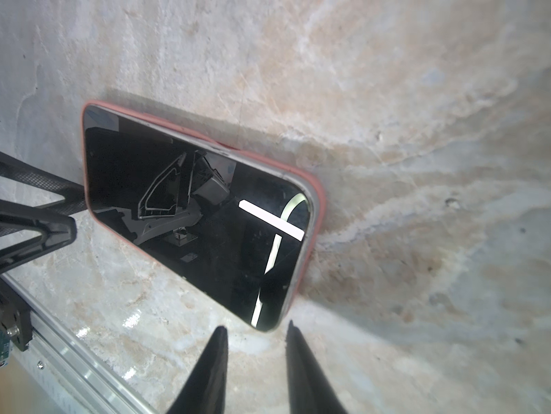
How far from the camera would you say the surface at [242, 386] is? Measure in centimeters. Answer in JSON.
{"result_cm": 14.5}
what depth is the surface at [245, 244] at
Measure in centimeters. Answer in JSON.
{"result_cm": 10.5}
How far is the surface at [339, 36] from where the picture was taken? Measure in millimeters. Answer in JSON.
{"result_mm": 87}
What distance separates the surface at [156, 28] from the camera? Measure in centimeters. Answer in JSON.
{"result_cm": 11.2}
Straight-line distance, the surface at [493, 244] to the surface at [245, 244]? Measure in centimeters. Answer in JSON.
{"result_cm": 9.1}
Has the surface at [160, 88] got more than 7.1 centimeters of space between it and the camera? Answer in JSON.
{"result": true}
